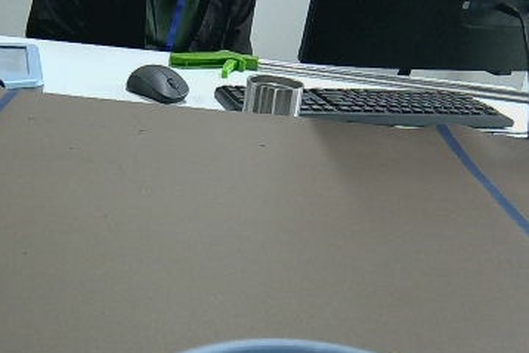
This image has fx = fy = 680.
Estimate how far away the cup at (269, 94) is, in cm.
68.0
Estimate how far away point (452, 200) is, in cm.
50.4
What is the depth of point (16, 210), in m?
0.417
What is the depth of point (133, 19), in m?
1.444
